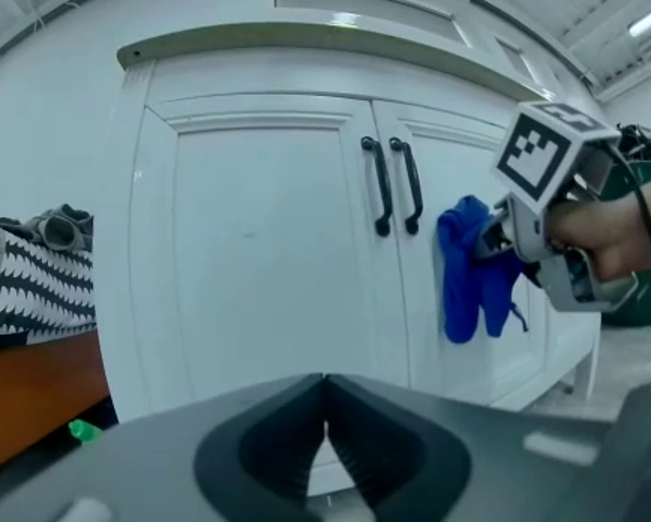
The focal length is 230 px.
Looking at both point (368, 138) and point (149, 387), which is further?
point (368, 138)

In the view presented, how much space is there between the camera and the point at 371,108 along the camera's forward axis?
259 millimetres

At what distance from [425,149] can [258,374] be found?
33.4cm

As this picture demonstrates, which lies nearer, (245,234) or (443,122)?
(245,234)

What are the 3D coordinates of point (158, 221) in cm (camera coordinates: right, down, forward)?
(-16.9, -4.1, 19.6)

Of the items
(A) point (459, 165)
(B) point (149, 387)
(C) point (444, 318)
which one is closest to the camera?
(B) point (149, 387)

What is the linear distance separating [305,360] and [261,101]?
0.967 ft

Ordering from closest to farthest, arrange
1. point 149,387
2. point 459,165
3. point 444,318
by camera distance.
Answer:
point 149,387 → point 444,318 → point 459,165

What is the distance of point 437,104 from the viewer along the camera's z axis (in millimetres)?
282

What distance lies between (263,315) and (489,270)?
0.25m

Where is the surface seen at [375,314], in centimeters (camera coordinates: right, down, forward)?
(5.3, 5.6, 23.3)

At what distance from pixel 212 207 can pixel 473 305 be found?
303 mm

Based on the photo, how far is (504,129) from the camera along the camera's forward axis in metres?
0.31

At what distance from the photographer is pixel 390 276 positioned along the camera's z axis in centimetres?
24.1

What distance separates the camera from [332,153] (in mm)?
242

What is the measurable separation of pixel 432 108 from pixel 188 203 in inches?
13.74

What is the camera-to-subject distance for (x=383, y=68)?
0.27 meters

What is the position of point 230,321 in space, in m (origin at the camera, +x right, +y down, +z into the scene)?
(-0.092, 0.059, 0.205)

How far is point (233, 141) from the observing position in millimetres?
220

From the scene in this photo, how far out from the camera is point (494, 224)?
0.622 feet

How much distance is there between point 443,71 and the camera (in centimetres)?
29.4

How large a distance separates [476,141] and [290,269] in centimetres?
33.8

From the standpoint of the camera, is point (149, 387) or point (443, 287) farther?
point (443, 287)
